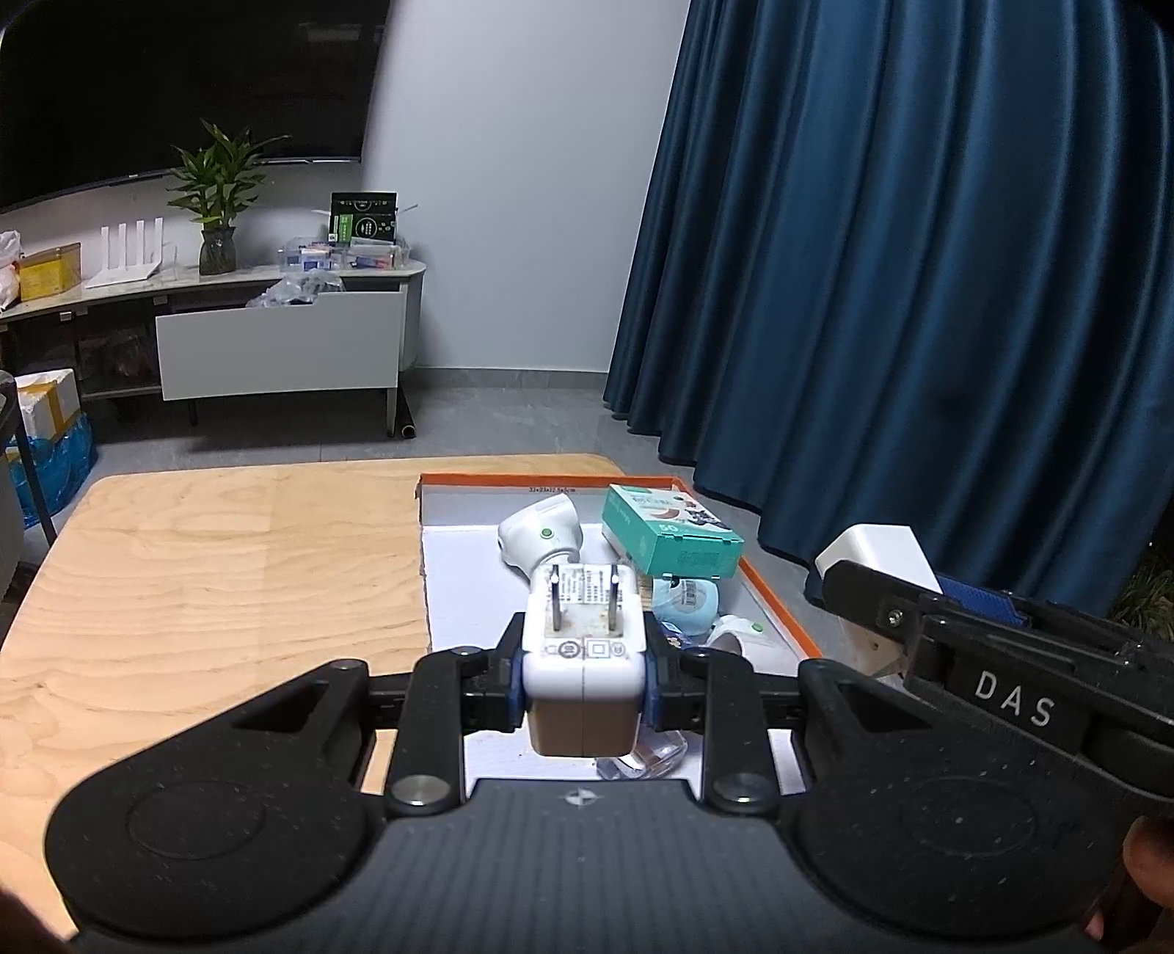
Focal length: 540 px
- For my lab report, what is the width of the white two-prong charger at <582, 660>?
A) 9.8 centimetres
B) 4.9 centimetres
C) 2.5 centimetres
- C) 2.5 centimetres
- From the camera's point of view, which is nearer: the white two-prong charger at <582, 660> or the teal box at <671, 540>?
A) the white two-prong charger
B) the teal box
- A) the white two-prong charger
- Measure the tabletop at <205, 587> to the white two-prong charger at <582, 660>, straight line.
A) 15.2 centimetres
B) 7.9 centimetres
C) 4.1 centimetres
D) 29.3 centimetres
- D) 29.3 centimetres
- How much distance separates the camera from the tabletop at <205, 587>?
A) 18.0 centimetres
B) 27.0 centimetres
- B) 27.0 centimetres
